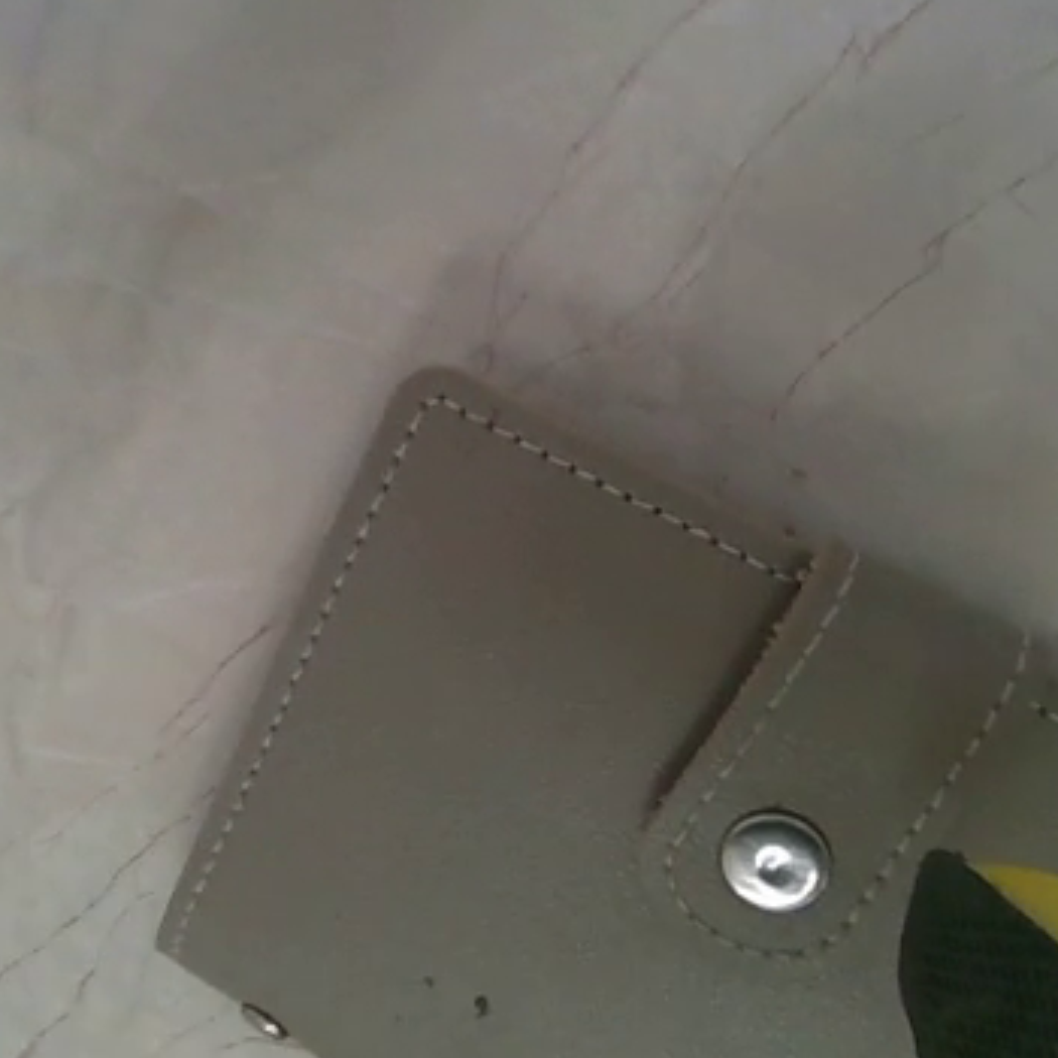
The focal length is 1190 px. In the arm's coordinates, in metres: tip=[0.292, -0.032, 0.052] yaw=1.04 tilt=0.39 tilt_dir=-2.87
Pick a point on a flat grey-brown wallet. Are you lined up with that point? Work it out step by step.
Flat grey-brown wallet: pixel (645, 875)
Going straight down, the gripper lands at: (524, 767)
Error right in the image: about 0.013 m
Error up in the image: about -0.010 m
Image right, in the arm's axes = (cos(yaw), sin(yaw)) = (cos(1.04), sin(1.04)) = (0.506, 0.862)
Image up, in the arm's axes = (-sin(yaw), cos(yaw)) = (-0.862, 0.506)
Move = error right * image right + error up * image up = 0.013 * (0.506, 0.862) + (-0.010) * (-0.862, 0.506) = (0.015, 0.006) m
Goal = tip + move = (0.292, -0.032) + (0.015, 0.006) = (0.307, -0.026) m
Length of the move = sqrt(0.015^2 + 0.006^2) = 0.016 m
Lined up (within 0.02 m)? 0.016 < 0.02, so yes
